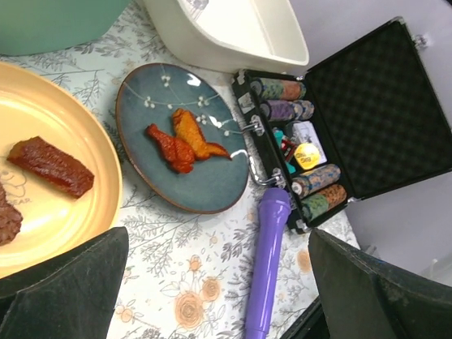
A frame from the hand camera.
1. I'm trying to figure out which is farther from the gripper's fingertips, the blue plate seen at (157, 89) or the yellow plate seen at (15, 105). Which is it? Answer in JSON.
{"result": "blue plate"}
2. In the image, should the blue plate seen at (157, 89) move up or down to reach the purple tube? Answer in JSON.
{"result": "down"}
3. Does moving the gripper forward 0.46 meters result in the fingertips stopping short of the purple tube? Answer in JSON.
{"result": false}
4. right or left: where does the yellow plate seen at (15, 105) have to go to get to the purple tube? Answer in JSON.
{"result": "right"}
